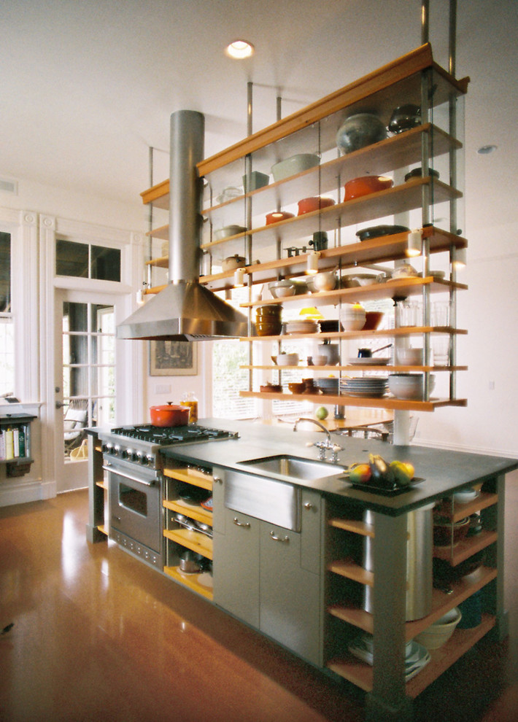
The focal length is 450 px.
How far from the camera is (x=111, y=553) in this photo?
130 inches

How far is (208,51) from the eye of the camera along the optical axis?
267 centimetres

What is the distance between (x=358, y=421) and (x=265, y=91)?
11.3 feet

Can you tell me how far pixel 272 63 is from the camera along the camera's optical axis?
2.78 metres

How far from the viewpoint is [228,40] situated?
2.58 meters

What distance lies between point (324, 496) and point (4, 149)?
4.06 meters

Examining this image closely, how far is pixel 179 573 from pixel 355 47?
10.9ft

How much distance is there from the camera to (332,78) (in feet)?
9.82

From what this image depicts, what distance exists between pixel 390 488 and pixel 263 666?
103 centimetres

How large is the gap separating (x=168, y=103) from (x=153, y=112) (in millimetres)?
160

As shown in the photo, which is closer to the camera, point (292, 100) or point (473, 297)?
point (292, 100)

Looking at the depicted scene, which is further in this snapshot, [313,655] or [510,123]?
[510,123]

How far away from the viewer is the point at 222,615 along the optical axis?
249 centimetres

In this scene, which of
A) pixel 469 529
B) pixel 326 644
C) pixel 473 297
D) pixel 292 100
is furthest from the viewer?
pixel 473 297

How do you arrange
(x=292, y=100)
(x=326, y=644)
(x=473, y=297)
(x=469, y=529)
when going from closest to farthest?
(x=326, y=644)
(x=469, y=529)
(x=292, y=100)
(x=473, y=297)

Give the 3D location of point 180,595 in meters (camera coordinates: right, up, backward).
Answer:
(-0.47, -1.42, -2.72)

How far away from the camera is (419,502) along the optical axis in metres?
1.72

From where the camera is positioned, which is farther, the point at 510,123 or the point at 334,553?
the point at 510,123

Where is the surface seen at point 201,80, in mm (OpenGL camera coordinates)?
(-373, 1829, -2939)

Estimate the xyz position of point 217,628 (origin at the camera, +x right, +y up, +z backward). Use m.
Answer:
(-0.22, -1.40, -2.37)

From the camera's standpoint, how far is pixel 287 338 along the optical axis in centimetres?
287

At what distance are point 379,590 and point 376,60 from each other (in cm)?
300

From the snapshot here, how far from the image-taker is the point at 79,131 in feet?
11.9
